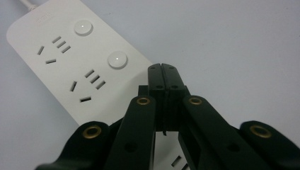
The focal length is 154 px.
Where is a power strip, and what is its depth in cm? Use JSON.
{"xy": [71, 66], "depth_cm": 11.6}
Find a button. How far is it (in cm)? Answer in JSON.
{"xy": [117, 59], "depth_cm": 11.6}
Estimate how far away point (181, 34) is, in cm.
16.4
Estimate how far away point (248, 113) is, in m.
0.137
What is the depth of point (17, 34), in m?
0.124
